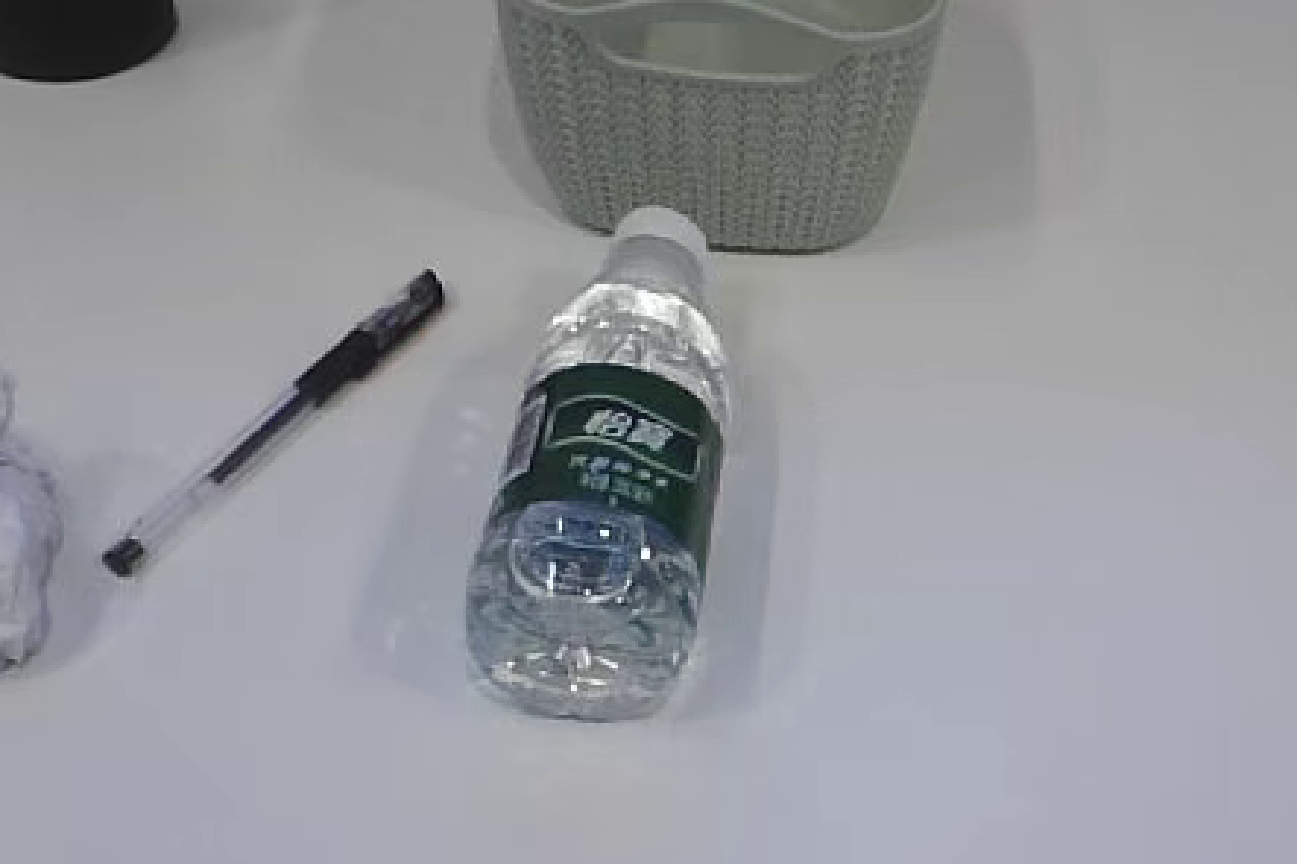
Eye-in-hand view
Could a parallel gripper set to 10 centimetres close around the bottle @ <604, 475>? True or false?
true

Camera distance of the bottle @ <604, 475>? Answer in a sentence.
The bottle @ <604, 475> appears at a camera distance of 37.2 centimetres.

